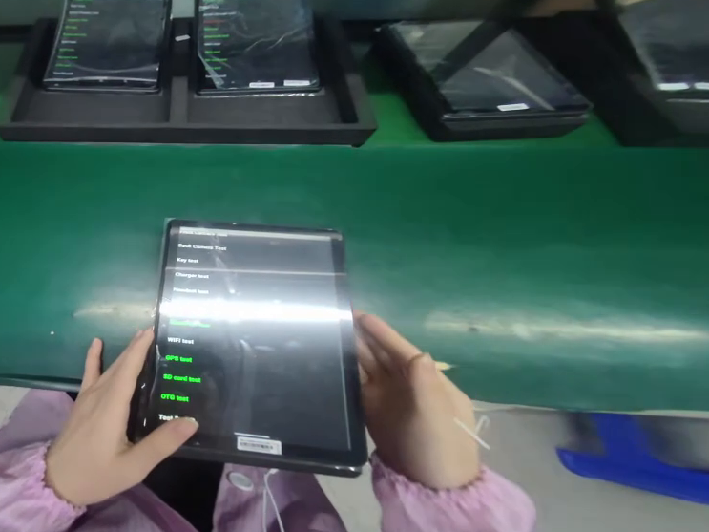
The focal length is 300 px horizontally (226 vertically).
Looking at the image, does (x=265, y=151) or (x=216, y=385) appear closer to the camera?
(x=216, y=385)

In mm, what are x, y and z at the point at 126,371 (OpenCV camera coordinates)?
(-130, 101, 173)

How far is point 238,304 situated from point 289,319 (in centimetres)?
4.3

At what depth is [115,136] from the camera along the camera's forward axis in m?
0.27

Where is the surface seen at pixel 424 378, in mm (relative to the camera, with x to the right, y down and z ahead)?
(39, 95, 265)

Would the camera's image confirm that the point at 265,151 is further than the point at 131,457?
Yes

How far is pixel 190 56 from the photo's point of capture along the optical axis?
1.202 ft

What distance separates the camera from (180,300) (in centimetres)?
23.4

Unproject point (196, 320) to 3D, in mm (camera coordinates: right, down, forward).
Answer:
(-105, 61, 234)

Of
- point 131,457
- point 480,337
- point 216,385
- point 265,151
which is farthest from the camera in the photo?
point 480,337

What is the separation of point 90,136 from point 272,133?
0.21m

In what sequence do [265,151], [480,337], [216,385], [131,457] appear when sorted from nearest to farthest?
1. [131,457]
2. [216,385]
3. [265,151]
4. [480,337]

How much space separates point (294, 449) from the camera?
0.798ft

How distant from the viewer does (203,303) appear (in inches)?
9.57

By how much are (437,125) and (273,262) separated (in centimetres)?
32.4

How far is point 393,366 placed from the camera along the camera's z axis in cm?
30.3

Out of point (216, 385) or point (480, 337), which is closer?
point (216, 385)

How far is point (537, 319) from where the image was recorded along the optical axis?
430 mm

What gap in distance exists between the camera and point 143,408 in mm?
195

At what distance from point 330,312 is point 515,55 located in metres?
0.52

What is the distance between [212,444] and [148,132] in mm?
397

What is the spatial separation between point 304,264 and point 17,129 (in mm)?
369

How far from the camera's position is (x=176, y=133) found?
0.31m
